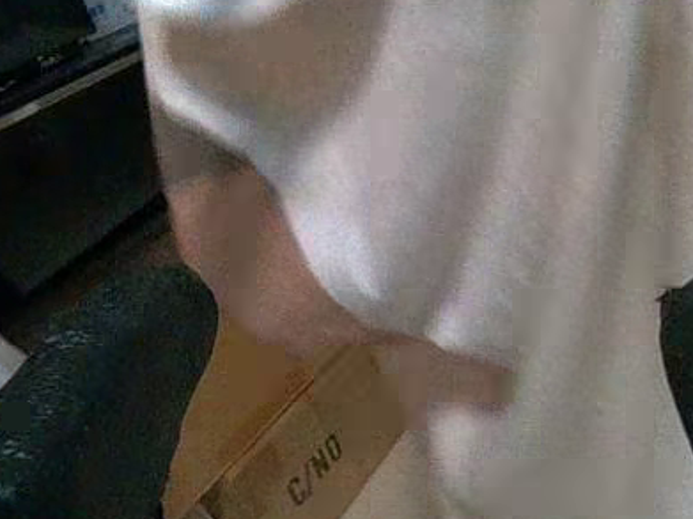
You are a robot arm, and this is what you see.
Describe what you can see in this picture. A person's bent arm in a loose, pale sleeve is close to the camera, with a brown cardboard box marked "C/NO" below it and dark furniture-like surfaces to the left.
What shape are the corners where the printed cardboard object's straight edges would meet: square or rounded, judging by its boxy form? Square, like a box
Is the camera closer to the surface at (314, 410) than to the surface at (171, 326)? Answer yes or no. no
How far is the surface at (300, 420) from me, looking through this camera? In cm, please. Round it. 88
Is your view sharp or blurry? Blurry and grainy
